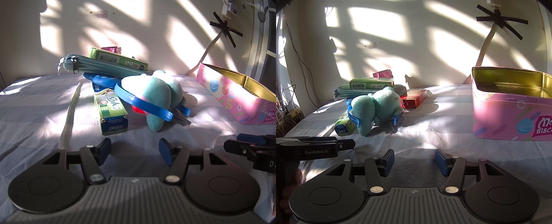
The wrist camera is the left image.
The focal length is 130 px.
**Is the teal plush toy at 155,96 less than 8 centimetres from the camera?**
Nope.

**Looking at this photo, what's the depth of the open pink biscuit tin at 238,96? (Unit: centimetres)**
Roughly 22.3 centimetres.

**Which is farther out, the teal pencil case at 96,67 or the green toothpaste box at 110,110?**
The teal pencil case.

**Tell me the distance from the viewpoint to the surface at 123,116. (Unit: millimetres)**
Roughly 172 millimetres.

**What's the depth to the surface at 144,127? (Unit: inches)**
Roughly 7.8 inches.

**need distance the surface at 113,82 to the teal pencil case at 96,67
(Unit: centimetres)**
Roughly 4.2 centimetres.

